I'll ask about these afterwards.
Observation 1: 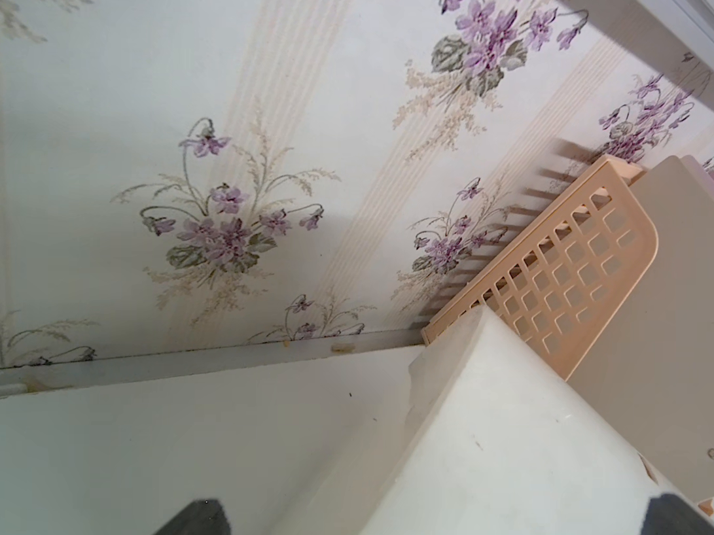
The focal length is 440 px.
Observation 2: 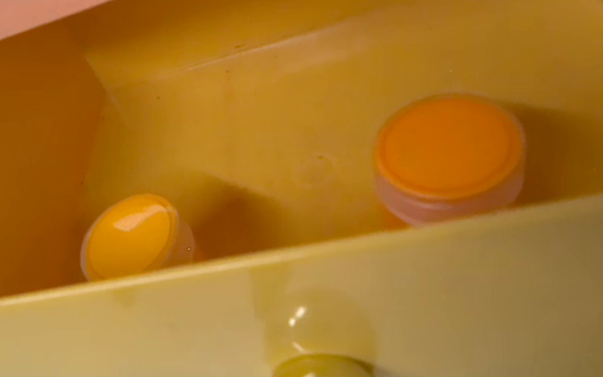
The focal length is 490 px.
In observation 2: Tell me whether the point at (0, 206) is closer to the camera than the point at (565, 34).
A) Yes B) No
A
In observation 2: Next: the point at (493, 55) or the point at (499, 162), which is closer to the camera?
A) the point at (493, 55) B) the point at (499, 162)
B
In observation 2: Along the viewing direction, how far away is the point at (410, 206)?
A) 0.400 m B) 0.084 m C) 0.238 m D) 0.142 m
D
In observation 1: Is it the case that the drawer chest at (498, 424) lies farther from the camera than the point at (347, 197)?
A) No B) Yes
A
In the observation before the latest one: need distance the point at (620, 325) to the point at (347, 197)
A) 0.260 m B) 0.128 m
A
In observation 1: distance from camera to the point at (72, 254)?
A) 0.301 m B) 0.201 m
A
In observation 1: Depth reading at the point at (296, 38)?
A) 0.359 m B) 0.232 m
B
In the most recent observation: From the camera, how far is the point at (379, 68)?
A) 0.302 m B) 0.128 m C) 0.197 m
C
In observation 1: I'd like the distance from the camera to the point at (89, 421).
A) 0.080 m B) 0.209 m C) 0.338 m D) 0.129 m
C
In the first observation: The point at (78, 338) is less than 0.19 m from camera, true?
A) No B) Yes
A
